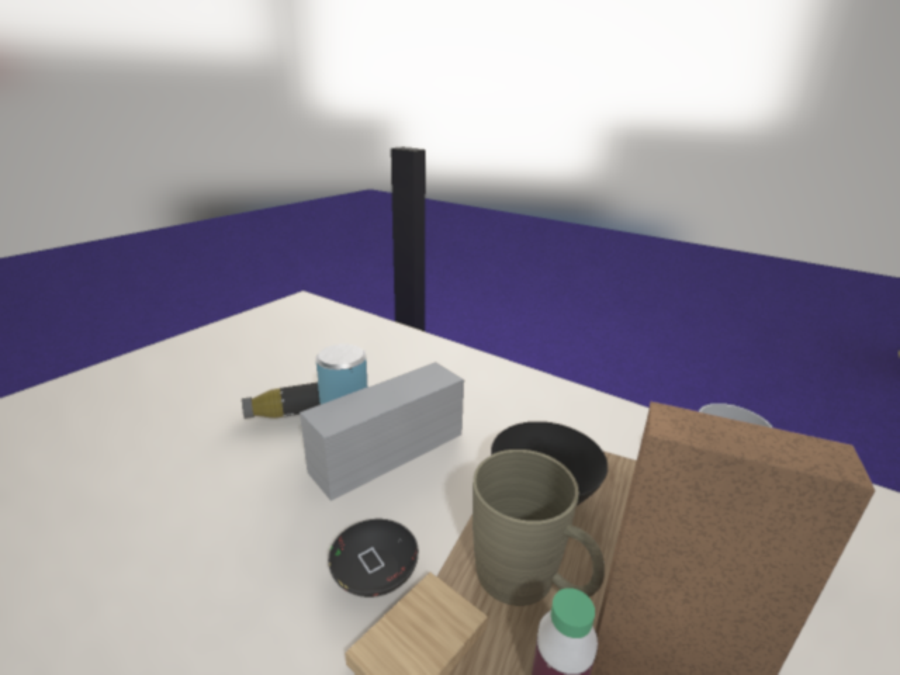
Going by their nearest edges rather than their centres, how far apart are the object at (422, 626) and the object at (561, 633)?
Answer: 5 cm
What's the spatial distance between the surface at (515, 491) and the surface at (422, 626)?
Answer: 15 cm
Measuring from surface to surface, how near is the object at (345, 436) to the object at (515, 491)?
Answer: 15 cm
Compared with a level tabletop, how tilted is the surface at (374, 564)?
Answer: 0 degrees
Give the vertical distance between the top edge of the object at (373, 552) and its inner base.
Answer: 2 cm
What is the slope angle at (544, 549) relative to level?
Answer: 87 degrees
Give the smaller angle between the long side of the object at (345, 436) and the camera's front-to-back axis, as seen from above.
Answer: 49 degrees
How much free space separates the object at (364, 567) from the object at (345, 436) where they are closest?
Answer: 7 cm
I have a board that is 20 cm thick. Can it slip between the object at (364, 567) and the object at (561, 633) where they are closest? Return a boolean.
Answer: False
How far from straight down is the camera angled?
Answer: 64 degrees
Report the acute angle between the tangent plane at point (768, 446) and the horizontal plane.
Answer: 0 degrees
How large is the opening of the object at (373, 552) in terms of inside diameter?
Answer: 9 cm
